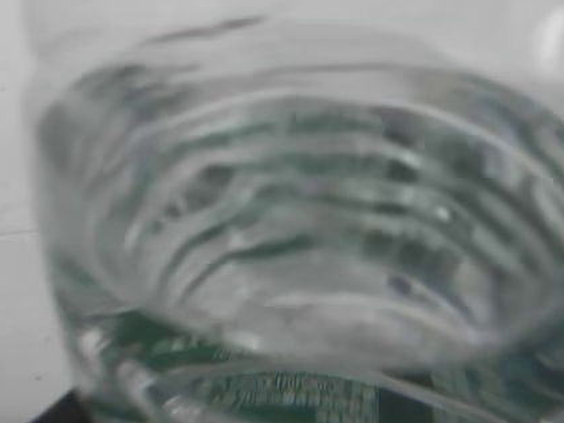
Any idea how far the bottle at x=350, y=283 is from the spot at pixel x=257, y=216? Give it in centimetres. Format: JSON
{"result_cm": 4.3}
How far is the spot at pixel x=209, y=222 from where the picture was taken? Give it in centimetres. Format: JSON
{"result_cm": 21.7}
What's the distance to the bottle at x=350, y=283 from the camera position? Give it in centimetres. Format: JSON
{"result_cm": 19.3}
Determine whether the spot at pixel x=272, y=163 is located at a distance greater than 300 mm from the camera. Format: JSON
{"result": false}
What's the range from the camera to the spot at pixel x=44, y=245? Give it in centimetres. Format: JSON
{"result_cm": 20.5}
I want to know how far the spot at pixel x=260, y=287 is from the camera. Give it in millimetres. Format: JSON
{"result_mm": 190}
